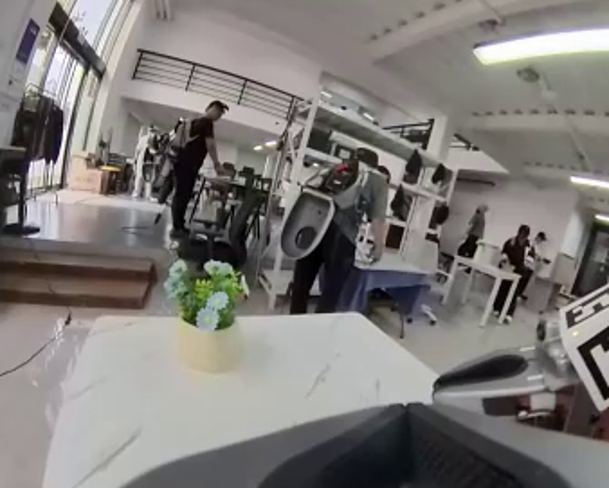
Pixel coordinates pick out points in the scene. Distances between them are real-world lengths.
| straight-line distance pixel (573,110) to pixel (545,386) | 3.70 m. |
| nearest pick (pixel (573,110), pixel (581,164)) | Pixel (573,110). |
| direct distance pixel (581,164)–pixel (314,135) | 4.45 m. |
| pixel (314,135) depth (from camera) | 2.42 m. |
| distance camera to pixel (528,101) | 2.33 m. |
| pixel (545,386) depth value | 0.13 m. |
| far object pixel (229,335) vs pixel (541,173) | Pixel (541,173). |
